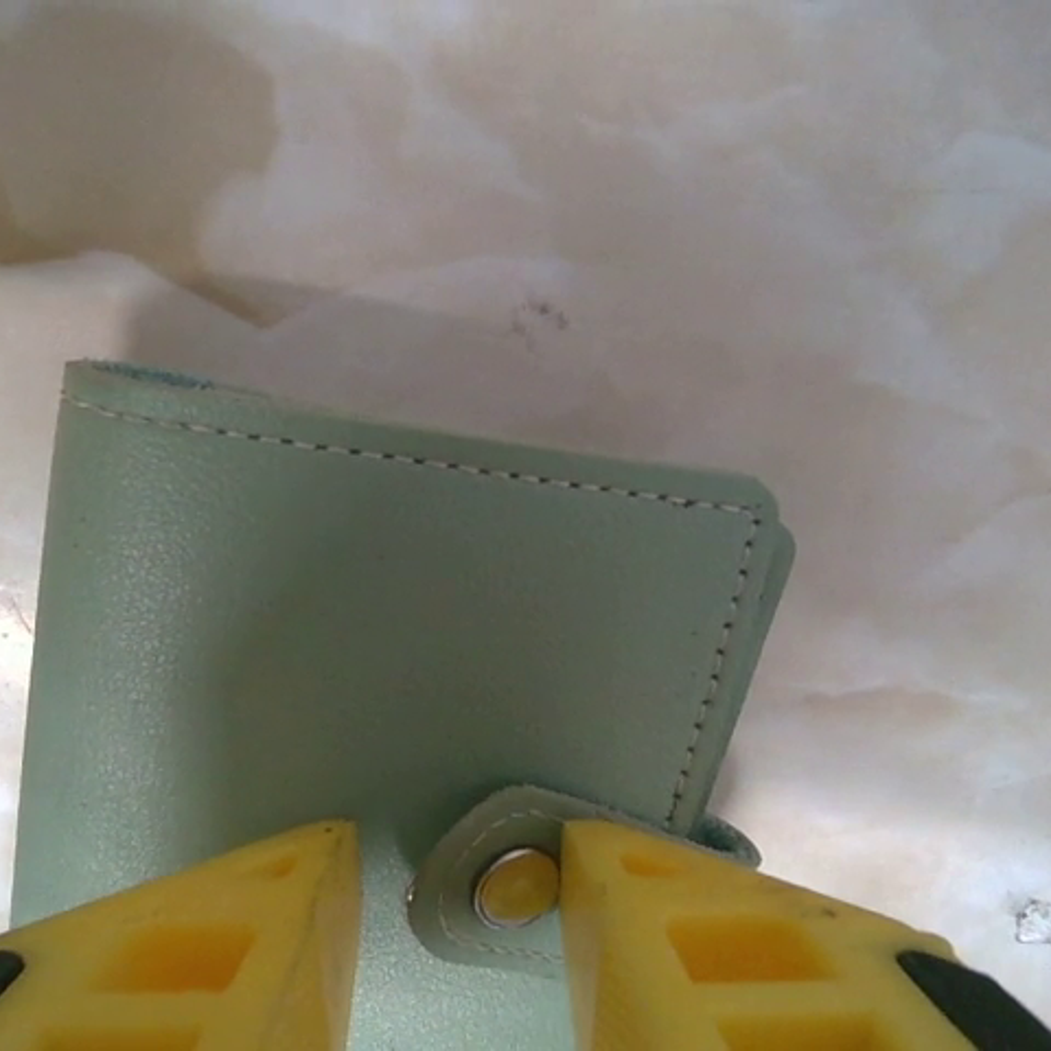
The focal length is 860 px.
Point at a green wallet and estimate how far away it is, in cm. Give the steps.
Pixel: (452, 644)
Opposite edges: (33, 669), (707, 792)
Size in pixels = sqrt((707 - 33)^2 + (792 - 669)^2) = 685 px
Physical size: about 7.2 cm
Depth = focal length * physical size / size in pixels = 860 * 7.2 / 685 = 9.0 cm
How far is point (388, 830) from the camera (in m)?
0.091
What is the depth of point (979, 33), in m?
0.088
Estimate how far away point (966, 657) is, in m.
0.110
